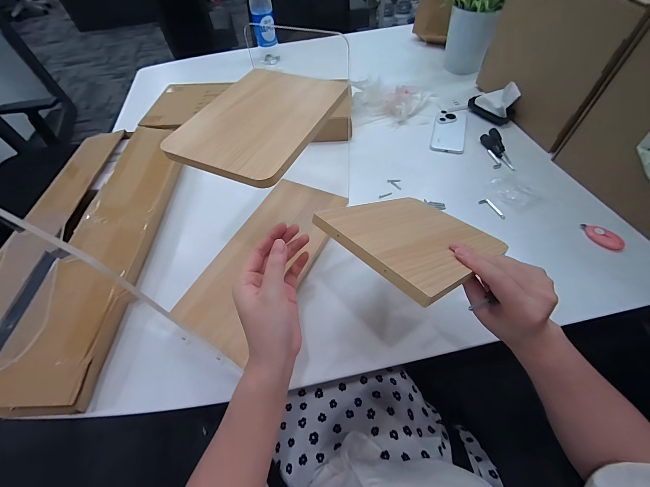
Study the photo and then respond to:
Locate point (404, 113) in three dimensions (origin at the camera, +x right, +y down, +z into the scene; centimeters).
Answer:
(21.0, -34.3, 73.9)

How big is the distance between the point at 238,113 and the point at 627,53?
0.64m

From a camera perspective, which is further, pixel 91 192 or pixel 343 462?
pixel 91 192

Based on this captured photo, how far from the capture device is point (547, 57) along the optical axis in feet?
1.98

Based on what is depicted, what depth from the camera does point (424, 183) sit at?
23.97 inches

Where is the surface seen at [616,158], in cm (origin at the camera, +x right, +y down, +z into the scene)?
(56.2, -16.3, 53.9)

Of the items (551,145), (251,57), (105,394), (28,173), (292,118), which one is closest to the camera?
(292,118)

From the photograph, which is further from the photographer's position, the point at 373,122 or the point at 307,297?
the point at 373,122

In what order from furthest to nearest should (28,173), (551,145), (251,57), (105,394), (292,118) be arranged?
(28,173), (251,57), (551,145), (105,394), (292,118)

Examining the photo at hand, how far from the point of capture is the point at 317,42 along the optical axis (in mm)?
1019

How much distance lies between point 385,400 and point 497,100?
76.9 cm

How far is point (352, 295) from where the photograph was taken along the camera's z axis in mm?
446

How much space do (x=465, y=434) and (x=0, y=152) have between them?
94.77 inches

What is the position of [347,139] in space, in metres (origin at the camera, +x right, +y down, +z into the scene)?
(0.057, -0.260, 0.698)

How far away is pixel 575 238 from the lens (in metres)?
0.55

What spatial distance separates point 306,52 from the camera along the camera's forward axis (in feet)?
3.35

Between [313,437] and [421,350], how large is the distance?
9.91 inches

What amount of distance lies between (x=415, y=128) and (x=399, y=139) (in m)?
0.06

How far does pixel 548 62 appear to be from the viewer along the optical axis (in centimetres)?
60.5

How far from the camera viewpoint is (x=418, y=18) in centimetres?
102.1

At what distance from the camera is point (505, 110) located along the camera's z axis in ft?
2.33

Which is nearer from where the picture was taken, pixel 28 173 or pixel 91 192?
pixel 91 192
